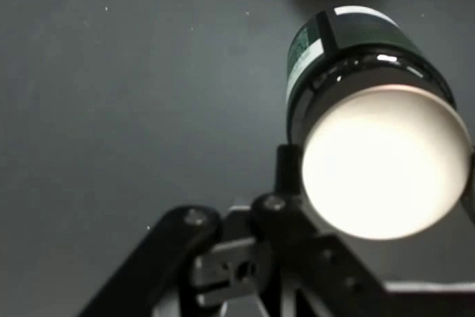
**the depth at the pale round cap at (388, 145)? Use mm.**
The camera is 155 mm from the pale round cap at (388, 145).

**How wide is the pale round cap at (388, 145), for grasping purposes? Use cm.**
Maybe 5.2 cm.

